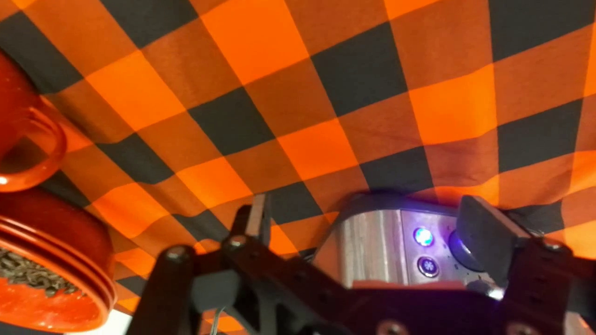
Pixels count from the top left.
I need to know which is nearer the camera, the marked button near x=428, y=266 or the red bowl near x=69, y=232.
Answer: The marked button
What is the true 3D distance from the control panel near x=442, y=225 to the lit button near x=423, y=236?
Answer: Roughly 1.5 centimeters
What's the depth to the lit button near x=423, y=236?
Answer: Roughly 19.5 centimeters
